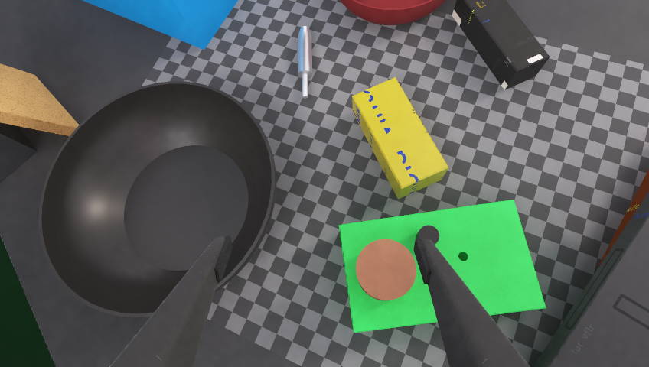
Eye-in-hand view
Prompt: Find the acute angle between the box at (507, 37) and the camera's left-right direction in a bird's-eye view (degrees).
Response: Roughly 67 degrees.

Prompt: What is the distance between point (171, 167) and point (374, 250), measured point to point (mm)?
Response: Roughly 151 mm.

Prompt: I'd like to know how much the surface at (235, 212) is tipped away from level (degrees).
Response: Roughly 0 degrees.

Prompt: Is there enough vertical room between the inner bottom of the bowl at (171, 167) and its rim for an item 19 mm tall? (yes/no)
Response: Yes.

